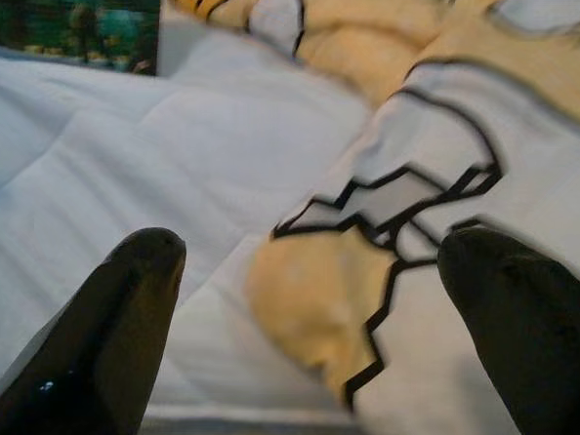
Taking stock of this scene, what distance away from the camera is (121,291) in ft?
0.225

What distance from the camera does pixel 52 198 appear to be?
26.4 centimetres

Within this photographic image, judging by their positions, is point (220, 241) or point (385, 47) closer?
point (220, 241)

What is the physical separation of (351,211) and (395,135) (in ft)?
0.189

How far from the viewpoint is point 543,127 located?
21.2 centimetres

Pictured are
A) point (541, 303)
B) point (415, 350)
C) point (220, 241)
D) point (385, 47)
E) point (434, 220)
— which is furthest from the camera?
point (385, 47)

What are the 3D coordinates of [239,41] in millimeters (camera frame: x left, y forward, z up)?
(50, 387, 175)

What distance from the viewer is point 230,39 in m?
0.391

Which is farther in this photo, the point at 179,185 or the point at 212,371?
the point at 179,185

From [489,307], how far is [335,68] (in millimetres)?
277

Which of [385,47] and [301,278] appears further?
[385,47]

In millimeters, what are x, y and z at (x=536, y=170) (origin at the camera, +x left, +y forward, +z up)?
(-125, 200, 24)

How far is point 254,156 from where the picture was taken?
0.281 metres

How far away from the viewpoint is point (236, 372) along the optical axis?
0.726ft

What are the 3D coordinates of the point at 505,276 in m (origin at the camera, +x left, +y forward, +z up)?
(-0.042, 0.077, -0.011)

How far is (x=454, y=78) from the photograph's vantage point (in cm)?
24.2

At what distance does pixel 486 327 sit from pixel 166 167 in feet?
0.787

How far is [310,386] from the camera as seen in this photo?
0.729ft

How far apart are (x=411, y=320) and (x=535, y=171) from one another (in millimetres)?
100

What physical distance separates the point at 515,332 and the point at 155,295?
0.234 feet

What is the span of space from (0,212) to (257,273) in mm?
182

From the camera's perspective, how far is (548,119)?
0.214m

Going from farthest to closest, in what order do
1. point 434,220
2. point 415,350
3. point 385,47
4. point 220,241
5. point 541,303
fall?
point 385,47
point 220,241
point 434,220
point 415,350
point 541,303
